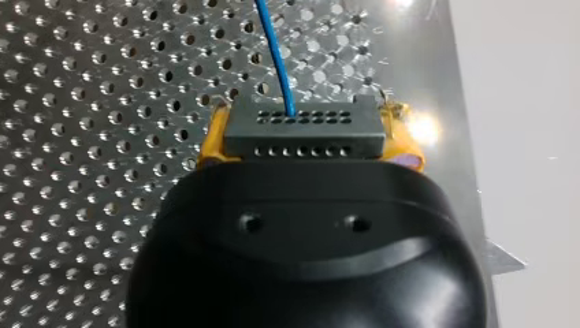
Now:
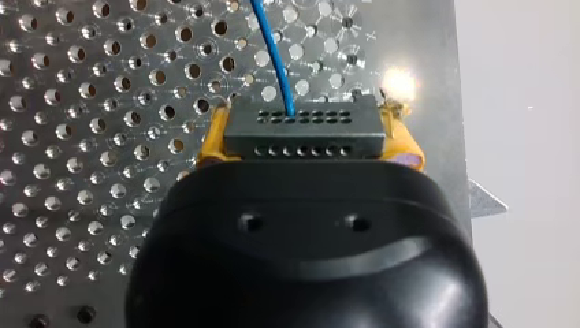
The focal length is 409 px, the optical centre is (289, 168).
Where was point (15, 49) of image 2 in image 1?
[103, 137]
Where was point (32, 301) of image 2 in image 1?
out of view
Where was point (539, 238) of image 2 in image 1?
[557, 292]
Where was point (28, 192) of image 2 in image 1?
[105, 253]
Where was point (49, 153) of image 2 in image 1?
[126, 221]
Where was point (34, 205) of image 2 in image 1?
[110, 265]
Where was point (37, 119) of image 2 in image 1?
[117, 193]
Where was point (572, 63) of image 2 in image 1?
[574, 136]
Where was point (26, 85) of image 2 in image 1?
[110, 165]
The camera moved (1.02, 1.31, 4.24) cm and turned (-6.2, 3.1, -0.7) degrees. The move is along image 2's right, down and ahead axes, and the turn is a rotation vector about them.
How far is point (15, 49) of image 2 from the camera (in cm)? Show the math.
In image 1: (103, 137)
Lens distortion: small
With the camera's turn undone = (103, 137) rotated by (6.2, -3.1, 0.7) degrees = (73, 88)
Parallax in x = 73 - 15 = 58 px
Pixels from centre = 73 - 289 = -216 px
Depth = (focal length × move right - pixels from centre × move ahead) / parallax = (409 × 1.02 - (-216) × 4.24) / 58 = (417.18 - (-915.84)) / 58 = 1333.02 / 58 = 23.0 cm
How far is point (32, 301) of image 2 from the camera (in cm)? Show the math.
In image 1: out of view, so can't triangulate
Depth ≈ 26.1 cm
